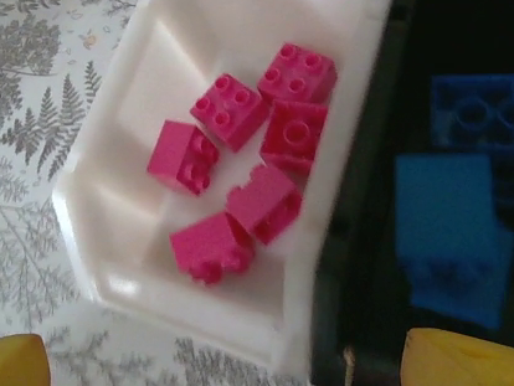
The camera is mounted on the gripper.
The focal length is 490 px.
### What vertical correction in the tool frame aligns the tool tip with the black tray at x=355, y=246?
down 0.023 m

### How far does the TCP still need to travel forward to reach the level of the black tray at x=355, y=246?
about 0.072 m

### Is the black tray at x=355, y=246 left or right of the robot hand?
right

